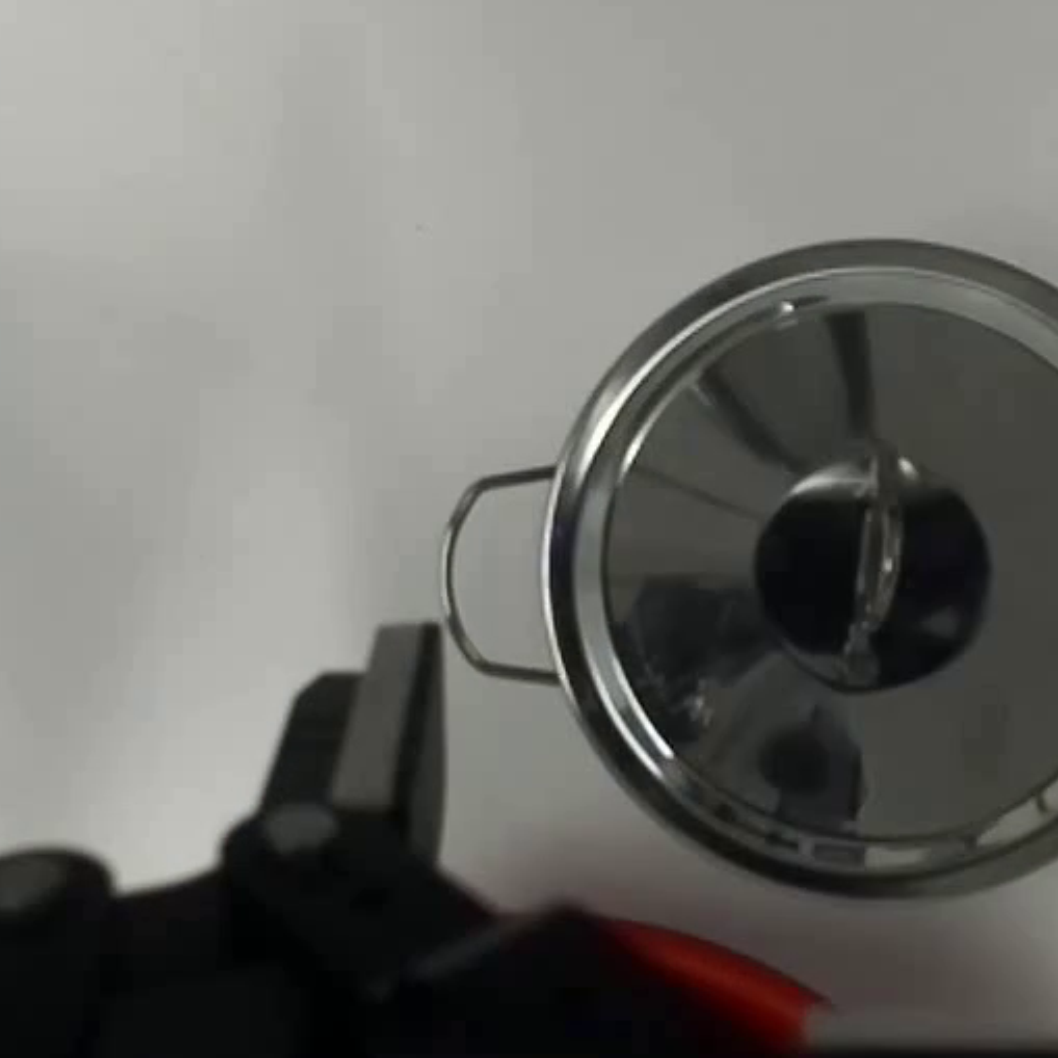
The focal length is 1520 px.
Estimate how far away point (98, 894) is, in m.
0.107
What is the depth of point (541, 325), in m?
0.302
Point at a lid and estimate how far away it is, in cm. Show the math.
Position in the image: (884, 522)
Endpoints: (879, 242), (879, 892)
Size in the image = 892 − 242 = 650 px
Real size ≈ 10.0 cm
Depth = focal length × real size ÷ size in the image = 1520 × 10.0 ÷ 650 = 23.4 cm
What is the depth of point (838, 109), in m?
0.297
